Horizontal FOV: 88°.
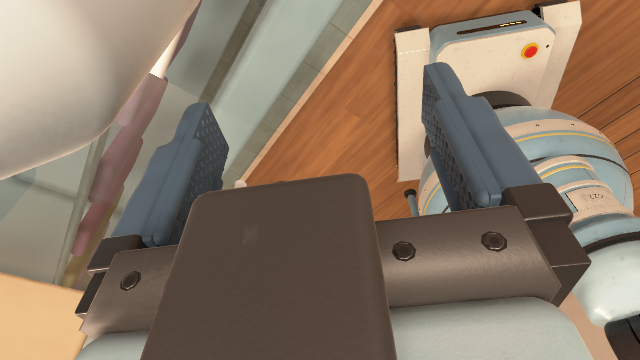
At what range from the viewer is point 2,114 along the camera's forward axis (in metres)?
0.084

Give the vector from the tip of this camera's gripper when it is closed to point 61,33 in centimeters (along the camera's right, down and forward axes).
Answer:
(-7.1, -0.8, -6.2)

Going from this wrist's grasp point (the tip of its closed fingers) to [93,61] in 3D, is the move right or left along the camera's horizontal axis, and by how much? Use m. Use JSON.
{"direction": "left", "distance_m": 0.068}

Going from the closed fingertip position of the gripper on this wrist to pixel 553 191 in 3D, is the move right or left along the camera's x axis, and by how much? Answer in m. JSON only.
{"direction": "right", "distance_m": 0.059}

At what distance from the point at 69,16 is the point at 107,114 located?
31mm

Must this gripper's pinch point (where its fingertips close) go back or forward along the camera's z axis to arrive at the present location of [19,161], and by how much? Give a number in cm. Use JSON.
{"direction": "back", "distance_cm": 6.0}

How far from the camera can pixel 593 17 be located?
1.115 metres

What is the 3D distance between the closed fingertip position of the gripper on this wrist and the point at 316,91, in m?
1.183

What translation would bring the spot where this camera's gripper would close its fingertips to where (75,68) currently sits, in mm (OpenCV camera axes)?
(-70, 0, -58)

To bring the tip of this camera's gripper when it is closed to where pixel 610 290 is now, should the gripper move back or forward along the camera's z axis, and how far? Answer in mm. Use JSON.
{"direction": "forward", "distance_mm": 397}

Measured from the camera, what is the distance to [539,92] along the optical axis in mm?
1154

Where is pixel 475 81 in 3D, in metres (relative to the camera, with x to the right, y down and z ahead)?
(0.487, -0.308, 1.046)

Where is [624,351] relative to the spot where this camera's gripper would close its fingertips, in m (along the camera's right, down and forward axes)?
(0.462, 0.292, 0.350)

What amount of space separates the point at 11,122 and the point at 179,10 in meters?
0.107

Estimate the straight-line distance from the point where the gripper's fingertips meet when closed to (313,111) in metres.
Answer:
1.231

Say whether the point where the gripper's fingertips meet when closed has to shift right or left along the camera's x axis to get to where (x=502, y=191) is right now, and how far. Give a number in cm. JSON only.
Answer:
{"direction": "right", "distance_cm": 4.9}

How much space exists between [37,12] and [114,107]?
0.035 metres

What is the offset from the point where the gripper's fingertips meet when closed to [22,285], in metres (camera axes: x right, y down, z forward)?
(-0.404, 0.176, 0.301)

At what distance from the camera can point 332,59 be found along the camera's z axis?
3.871 ft

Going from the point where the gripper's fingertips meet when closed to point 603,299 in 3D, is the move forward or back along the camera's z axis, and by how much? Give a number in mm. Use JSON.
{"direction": "forward", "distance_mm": 403}
